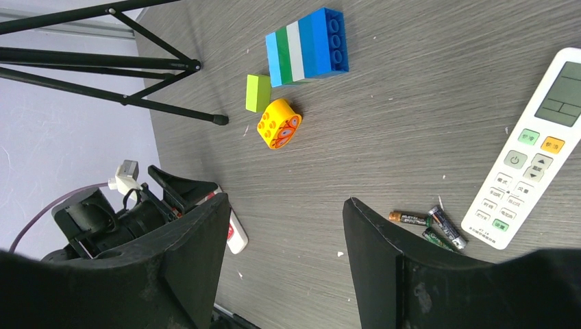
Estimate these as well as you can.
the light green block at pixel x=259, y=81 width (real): 3.3 cm
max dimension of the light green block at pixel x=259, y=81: 5.1 cm
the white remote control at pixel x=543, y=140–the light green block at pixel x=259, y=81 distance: 31.6 cm
